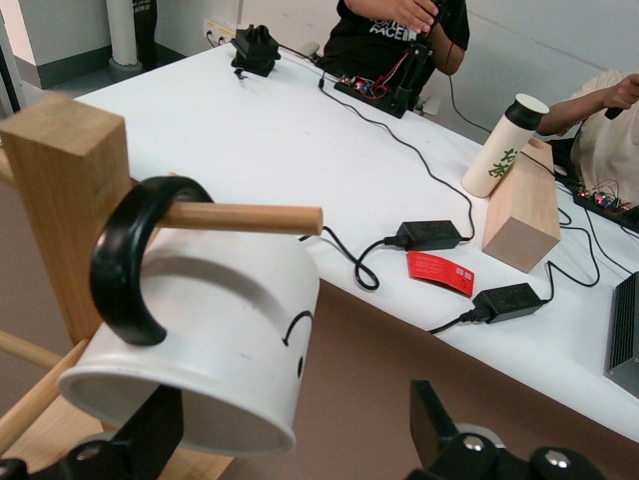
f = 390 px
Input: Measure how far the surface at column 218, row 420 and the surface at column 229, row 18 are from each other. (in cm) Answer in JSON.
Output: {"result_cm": 222.0}
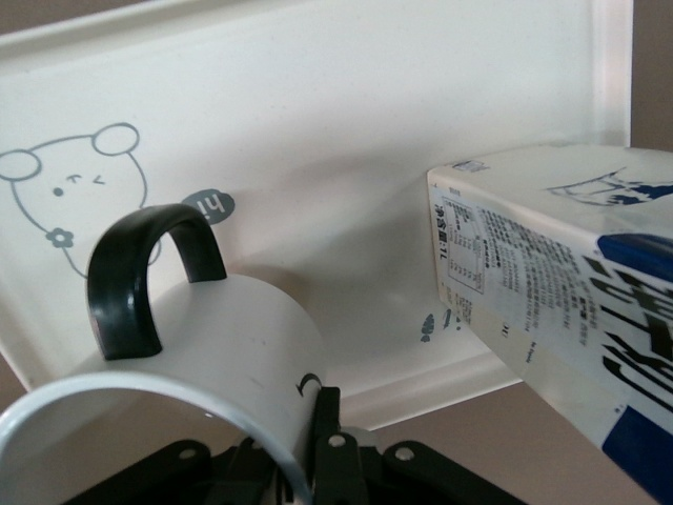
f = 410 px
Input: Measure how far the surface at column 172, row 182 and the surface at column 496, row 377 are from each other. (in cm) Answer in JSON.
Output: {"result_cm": 20.4}
